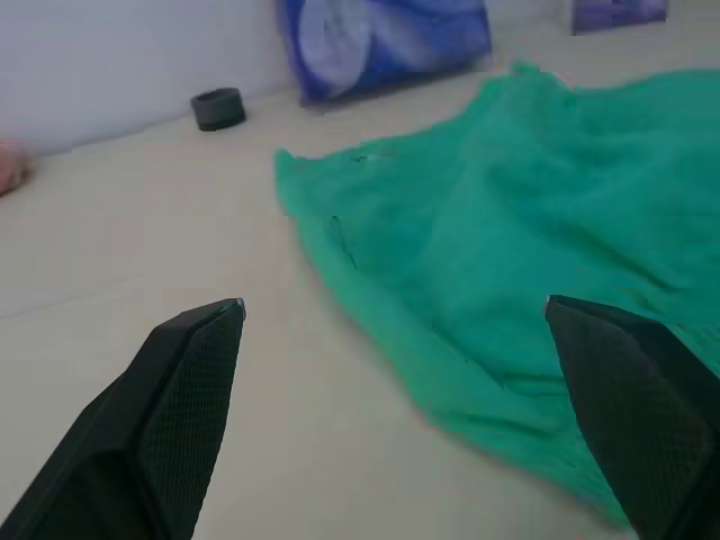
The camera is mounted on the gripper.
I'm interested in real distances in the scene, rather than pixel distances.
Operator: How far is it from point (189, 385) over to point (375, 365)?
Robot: 5.1in.
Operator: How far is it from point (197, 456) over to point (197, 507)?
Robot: 0.3in.
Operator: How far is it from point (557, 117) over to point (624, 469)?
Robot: 11.7in.
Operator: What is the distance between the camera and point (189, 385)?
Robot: 2.9in.
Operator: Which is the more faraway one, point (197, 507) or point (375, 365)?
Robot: Point (375, 365).
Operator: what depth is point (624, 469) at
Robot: 2.9in.
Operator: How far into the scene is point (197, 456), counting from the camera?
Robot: 3.0in.
